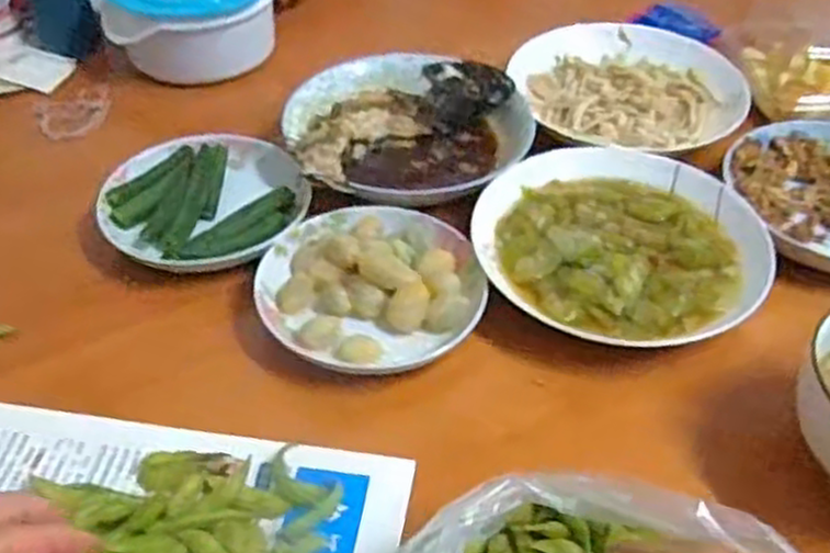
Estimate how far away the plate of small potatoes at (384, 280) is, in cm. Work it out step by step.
Edge pixels: (253, 290), (489, 290)
Actual size ≈ 16.2 cm
Size in pixels = 489 - 253 = 236 px
Focal length ≈ 810 px
Distance from the camera = focal length × actual size / size in pixels = 810 × 16.2 / 236 = 55.6 cm
